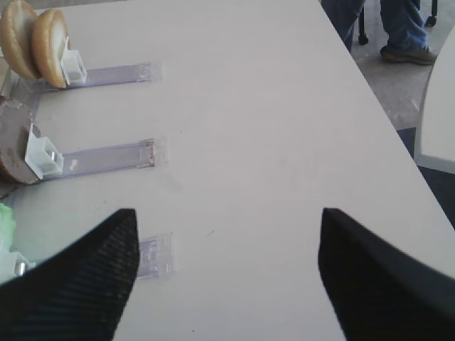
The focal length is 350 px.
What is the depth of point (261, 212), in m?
0.36
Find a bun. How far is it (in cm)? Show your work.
Position in the image: (50, 35)
Edges: (32, 47), (63, 48)
Size in pixels = sqrt((63 - 32)**2 + (48 - 47)**2) = 31 px
True size ~ 3.9 cm
Depth = focal length * true size / size in pixels = 350 * 3.9 / 31 = 44.0 cm
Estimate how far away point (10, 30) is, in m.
0.39
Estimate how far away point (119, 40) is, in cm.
54.4
